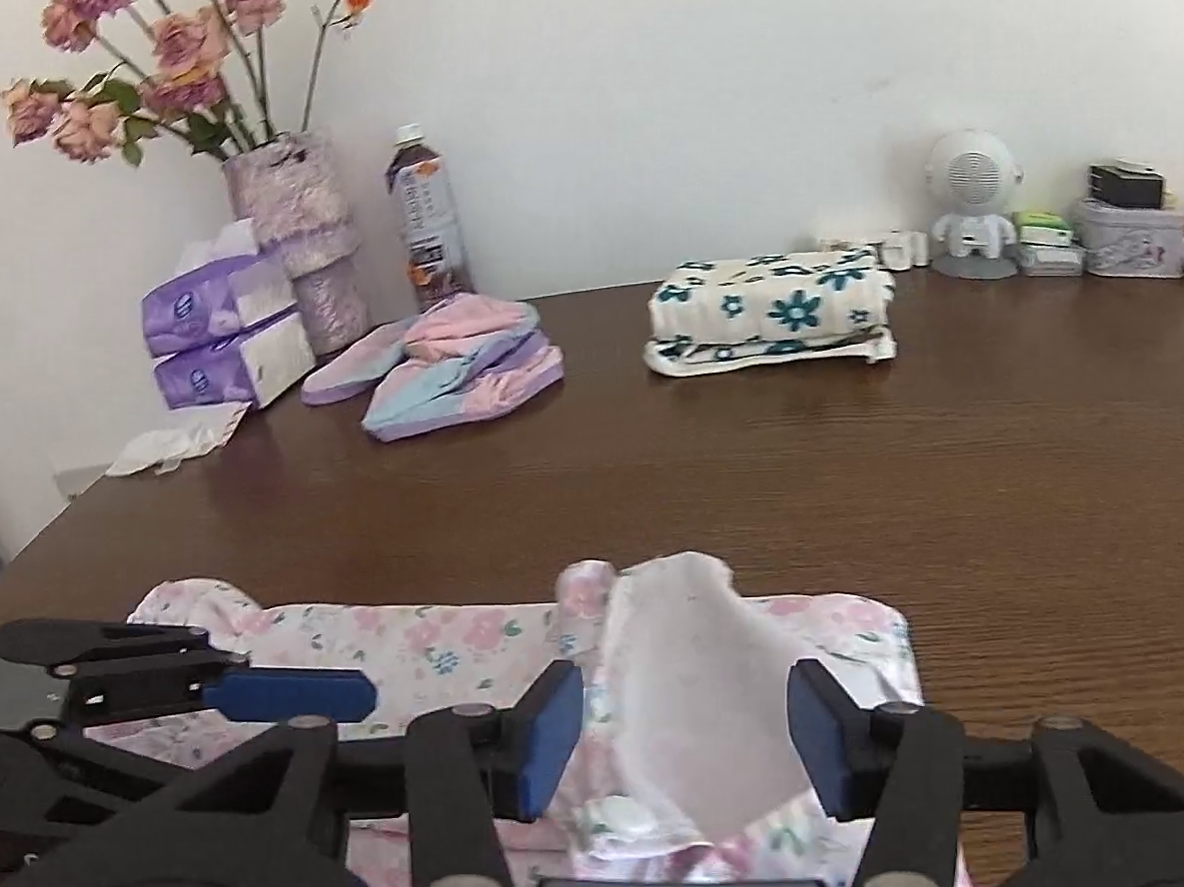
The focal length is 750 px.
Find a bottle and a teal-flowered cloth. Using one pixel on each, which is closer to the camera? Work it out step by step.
Bottle: at (417, 177), depth ~ 65.1 cm
Teal-flowered cloth: at (794, 299), depth ~ 47.7 cm
Compare the depths: 47.7 < 65.1
Answer: teal-flowered cloth
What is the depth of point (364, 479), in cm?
45.9
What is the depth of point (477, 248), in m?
0.753
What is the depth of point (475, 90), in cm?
65.9
